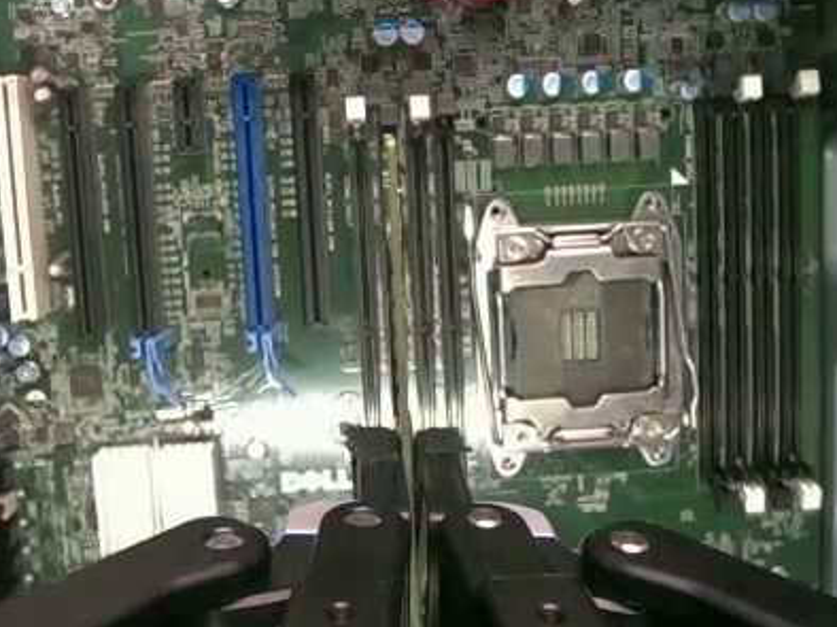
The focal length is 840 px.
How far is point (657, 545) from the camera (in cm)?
9.9
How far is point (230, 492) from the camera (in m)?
0.314
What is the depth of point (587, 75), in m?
0.293
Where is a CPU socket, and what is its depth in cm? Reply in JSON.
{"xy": [583, 349], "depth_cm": 30.8}
